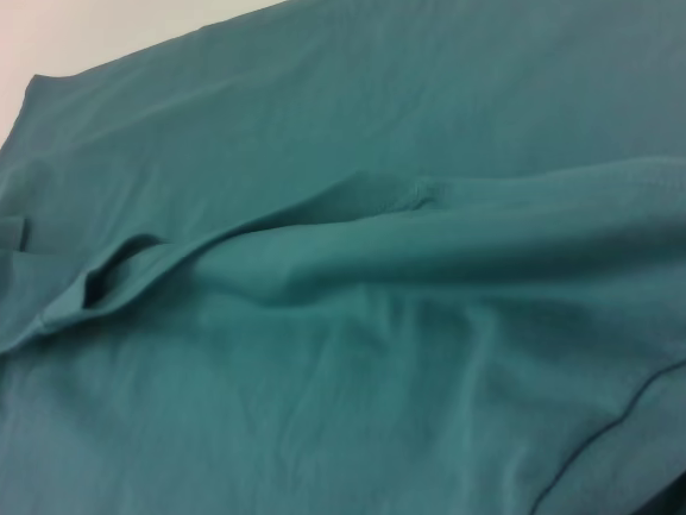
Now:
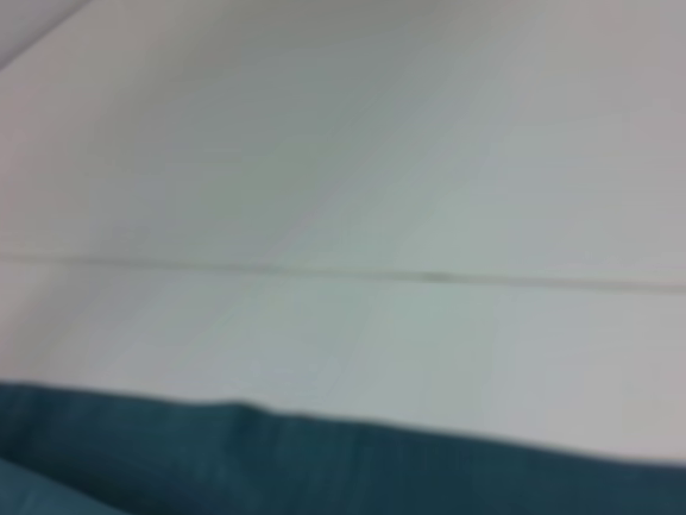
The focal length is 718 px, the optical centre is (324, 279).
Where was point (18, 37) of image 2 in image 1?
out of view
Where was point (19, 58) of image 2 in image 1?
out of view
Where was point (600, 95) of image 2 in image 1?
out of view
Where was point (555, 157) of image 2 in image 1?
out of view
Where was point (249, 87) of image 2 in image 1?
out of view
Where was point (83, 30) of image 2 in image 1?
out of view
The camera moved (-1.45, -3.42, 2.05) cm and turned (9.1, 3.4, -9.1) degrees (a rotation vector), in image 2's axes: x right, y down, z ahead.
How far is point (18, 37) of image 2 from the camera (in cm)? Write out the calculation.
Same point in image 1: out of view, so can't triangulate
Depth ≈ 98.1 cm
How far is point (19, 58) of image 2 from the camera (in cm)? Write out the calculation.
Same point in image 1: out of view, so can't triangulate
Depth ≈ 98.3 cm
